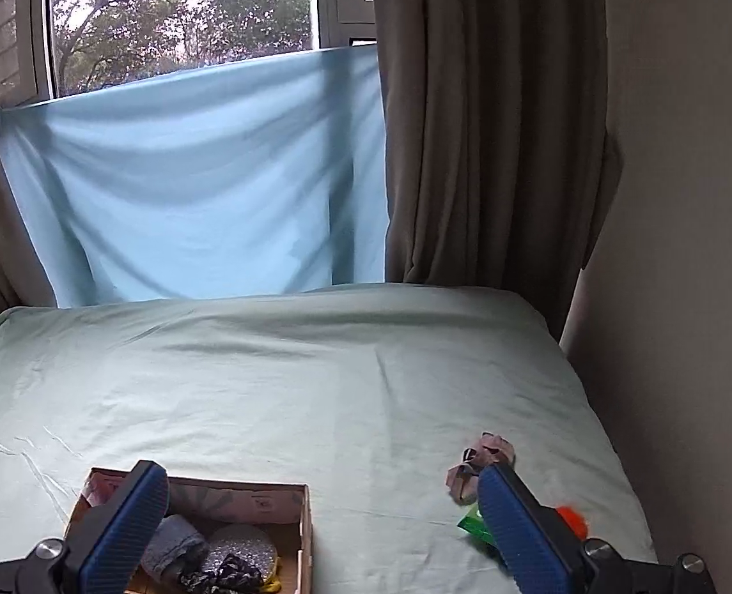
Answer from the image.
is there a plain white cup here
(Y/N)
N
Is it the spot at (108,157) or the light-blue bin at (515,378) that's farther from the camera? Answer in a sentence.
I don't see the light-blue bin anywhere in the frame.
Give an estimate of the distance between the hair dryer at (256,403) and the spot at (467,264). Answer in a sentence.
I can't tell, because I don't see any hair dryer.
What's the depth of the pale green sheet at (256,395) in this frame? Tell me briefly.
Maybe 631 mm.
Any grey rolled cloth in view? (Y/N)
Y
